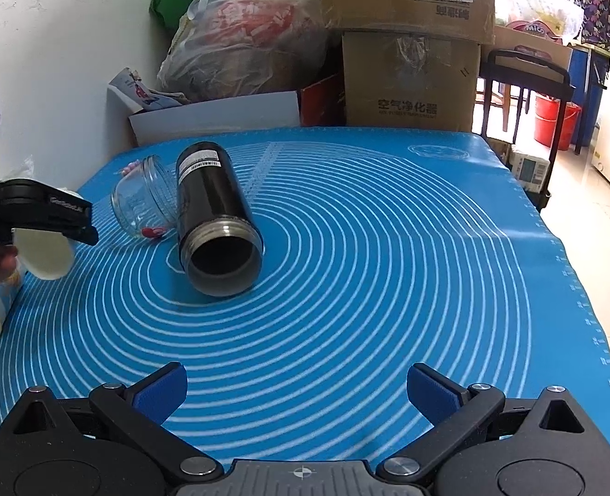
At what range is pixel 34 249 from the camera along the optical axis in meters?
0.232

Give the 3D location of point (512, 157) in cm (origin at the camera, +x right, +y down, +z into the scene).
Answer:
(41.9, -19.5, 59.5)

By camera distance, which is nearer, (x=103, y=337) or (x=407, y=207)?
(x=103, y=337)

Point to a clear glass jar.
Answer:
[143,199]

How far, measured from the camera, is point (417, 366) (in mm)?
127

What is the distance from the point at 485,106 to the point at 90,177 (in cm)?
75.7

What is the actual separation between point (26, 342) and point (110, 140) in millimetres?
489

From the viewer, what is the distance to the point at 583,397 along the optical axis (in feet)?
0.513

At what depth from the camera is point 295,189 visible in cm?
39.2

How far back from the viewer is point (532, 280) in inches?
9.63

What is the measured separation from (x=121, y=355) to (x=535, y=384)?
0.956 feet

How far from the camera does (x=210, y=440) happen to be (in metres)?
0.170

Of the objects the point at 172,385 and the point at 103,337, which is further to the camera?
the point at 103,337

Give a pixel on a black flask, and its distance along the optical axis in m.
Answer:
(215, 220), 0.236 m

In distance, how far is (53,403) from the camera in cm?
6.6

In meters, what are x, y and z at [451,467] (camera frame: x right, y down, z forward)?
(0.028, 0.040, 0.051)

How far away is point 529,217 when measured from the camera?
0.318 m

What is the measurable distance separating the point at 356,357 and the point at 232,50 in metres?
0.583

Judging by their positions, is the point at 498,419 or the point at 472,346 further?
the point at 472,346
